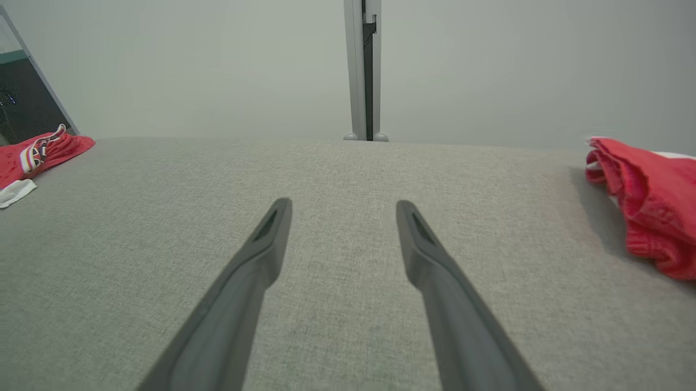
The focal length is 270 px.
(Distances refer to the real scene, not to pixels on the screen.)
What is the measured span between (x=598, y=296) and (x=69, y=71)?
4.068 ft

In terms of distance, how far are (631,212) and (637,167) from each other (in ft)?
0.111

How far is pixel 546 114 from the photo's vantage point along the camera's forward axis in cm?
55.2

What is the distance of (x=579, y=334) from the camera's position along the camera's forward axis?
0.144 metres

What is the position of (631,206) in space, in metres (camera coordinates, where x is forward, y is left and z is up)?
(0.174, -0.196, -0.010)

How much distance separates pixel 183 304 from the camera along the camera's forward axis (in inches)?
6.95

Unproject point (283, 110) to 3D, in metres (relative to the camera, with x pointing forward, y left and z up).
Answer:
(0.683, 0.164, 0.211)

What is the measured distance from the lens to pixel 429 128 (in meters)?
0.633

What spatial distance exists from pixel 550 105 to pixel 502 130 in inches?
3.92

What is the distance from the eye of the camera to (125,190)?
303 mm

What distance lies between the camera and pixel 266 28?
1.891ft

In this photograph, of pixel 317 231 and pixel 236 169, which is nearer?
pixel 317 231

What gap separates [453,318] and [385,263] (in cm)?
13.1

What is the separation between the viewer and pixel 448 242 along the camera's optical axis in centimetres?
20.4

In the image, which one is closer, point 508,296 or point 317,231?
point 508,296

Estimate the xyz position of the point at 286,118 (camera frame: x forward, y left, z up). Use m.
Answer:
(0.694, 0.158, 0.193)

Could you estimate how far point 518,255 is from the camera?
19.1cm

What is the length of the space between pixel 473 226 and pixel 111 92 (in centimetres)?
103.4

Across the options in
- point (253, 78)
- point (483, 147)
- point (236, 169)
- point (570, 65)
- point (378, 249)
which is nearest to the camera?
point (378, 249)

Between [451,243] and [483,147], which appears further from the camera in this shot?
[483,147]

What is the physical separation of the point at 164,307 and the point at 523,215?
28.5cm

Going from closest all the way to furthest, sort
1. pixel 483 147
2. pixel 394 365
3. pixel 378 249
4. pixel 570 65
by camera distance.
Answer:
pixel 394 365 < pixel 378 249 < pixel 483 147 < pixel 570 65

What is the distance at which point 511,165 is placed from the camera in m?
0.302
